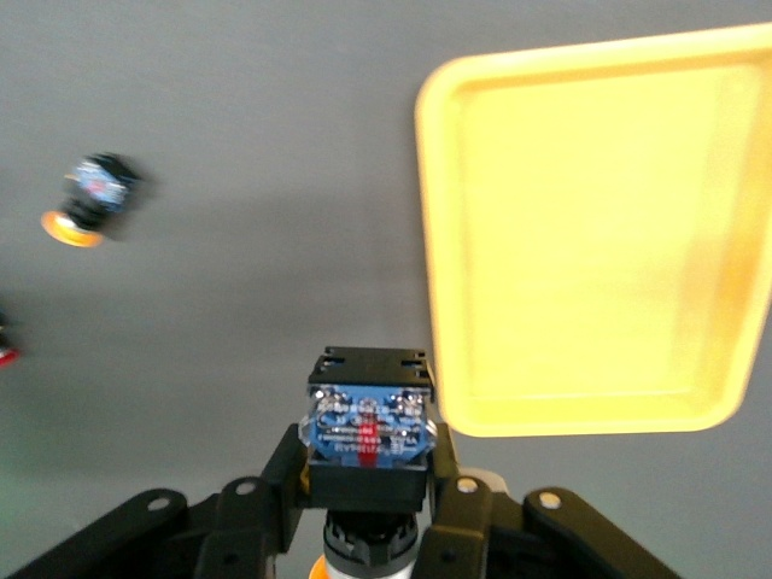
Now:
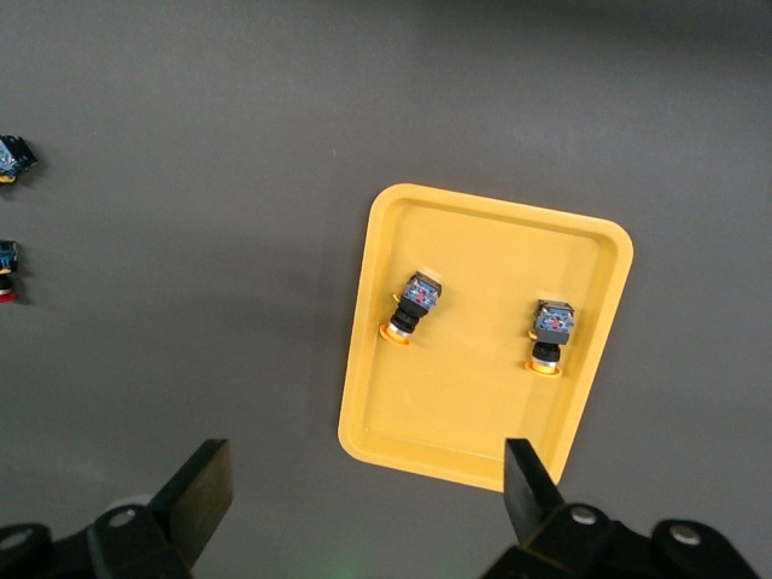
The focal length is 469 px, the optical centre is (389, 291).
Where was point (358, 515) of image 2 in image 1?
hidden
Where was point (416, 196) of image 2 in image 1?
[482, 73]
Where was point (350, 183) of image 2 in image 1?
[377, 87]
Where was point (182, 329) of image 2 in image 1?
[218, 339]
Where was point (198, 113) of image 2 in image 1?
[139, 50]
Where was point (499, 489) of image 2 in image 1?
[660, 427]
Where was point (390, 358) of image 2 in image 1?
[485, 307]
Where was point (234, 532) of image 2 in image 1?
hidden
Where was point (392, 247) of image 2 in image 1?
[457, 161]
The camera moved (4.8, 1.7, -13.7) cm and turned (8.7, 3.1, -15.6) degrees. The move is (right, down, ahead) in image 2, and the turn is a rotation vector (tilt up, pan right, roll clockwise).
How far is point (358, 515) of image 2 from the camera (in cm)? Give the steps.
Match in image 1: hidden, so can't triangulate
Depth by eye ~ 62.7 cm
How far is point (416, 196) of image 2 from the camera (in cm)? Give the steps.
Match in image 1: (482, 73)
Lens distortion: small
Without the rotation = (482, 73) rotated by (-8.7, -3.1, 15.6) degrees = (494, 183)
Parallax in x = 494 - 416 = 78 px
Pixels from centre = 494 - 389 = 105 px
Depth = (focal length * move right - pixels from centre * move ahead) / parallax = (469 * 4.8 - 105 * (-13.7)) / 78 = (2251.2 - (-1438.5)) / 78 = 3689.7 / 78 = 47.3 cm
